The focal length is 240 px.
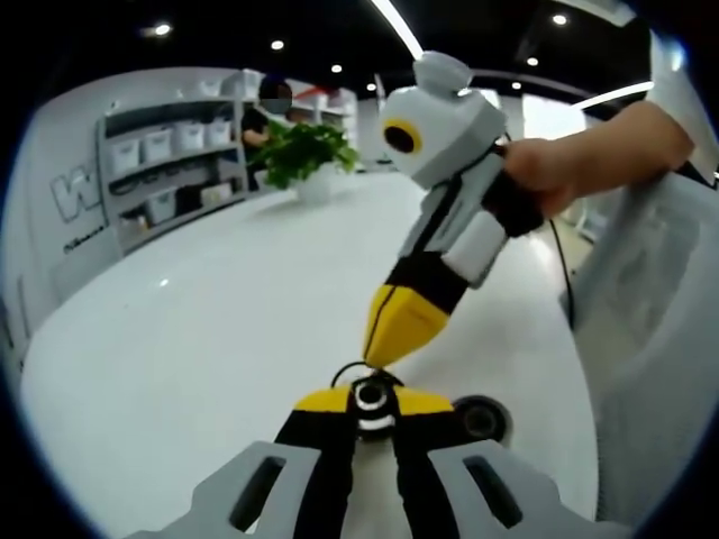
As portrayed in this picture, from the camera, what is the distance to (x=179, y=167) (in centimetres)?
171.2

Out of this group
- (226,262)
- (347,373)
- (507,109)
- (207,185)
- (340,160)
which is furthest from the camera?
(507,109)

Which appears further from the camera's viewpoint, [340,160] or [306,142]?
[340,160]

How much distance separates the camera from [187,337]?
0.629ft

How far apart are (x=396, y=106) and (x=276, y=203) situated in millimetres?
848

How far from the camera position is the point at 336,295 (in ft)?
0.817

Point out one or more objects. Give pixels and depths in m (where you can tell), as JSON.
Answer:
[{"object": "thin black rubber ring", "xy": [339, 374]}, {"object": "small metal wheel", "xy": [371, 393], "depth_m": 0.124}, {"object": "bare metal wheel", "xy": [483, 419], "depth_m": 0.097}, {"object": "potted plant", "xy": [305, 152], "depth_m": 0.632}]

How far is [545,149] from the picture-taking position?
0.352ft

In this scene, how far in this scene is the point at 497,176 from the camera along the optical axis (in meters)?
0.102

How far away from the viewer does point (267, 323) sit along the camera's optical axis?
212 millimetres

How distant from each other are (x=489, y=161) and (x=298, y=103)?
3415 millimetres

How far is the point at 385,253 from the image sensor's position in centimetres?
33.8

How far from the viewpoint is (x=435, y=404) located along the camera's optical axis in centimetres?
8.2

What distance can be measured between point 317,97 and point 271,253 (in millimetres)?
3455

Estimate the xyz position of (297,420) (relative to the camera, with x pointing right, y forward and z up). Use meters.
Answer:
(-0.025, 0.072, -0.052)

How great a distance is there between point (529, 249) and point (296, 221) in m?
0.497

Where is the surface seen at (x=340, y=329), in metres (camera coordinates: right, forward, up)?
(-0.023, 0.201, -0.045)

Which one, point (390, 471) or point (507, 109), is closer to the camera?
point (390, 471)
